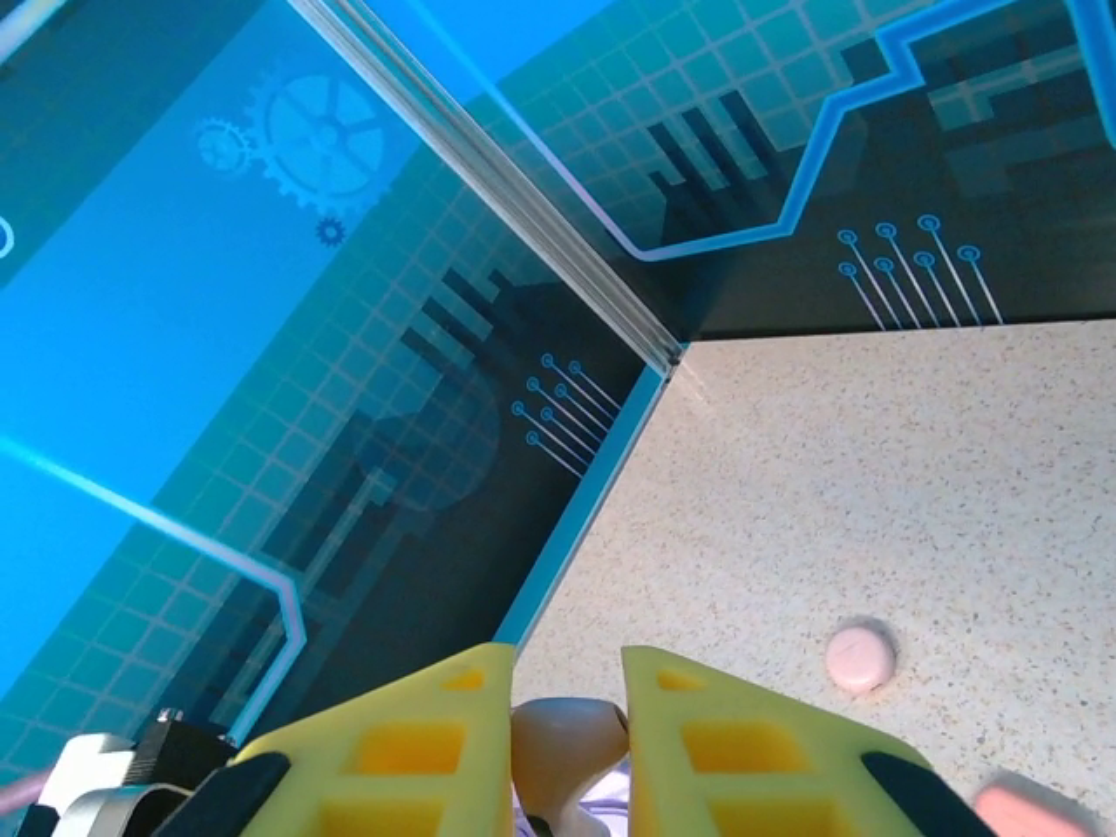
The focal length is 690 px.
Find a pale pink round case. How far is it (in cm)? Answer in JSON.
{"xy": [860, 656], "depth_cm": 49.9}
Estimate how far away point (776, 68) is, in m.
0.514
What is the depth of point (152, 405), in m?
0.623
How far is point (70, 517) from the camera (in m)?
0.592
